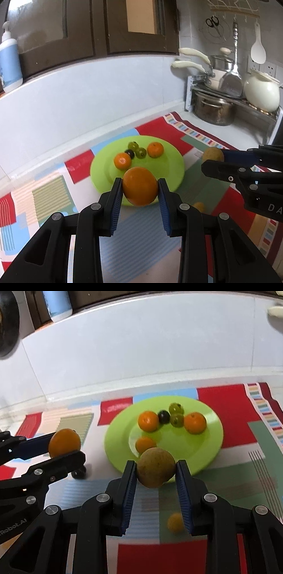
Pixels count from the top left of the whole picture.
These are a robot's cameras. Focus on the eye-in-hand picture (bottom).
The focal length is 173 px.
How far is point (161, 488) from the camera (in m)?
0.244
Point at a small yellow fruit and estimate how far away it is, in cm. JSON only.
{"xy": [176, 522], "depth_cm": 18.2}
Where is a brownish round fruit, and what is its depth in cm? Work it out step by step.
Pixel: (156, 469)
Edge pixels: (140, 482), (169, 453)
Span in the image = sqrt((169 - 140)^2 + (482 - 453)^2) = 41 px
True span: about 2.7 cm
Depth = focal length * true span / span in the image = 173 * 2.7 / 41 = 11.4 cm
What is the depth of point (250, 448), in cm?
27.0
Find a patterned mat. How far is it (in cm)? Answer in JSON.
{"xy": [279, 478], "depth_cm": 21.3}
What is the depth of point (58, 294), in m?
0.272
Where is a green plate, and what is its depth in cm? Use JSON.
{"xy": [210, 447], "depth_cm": 27.0}
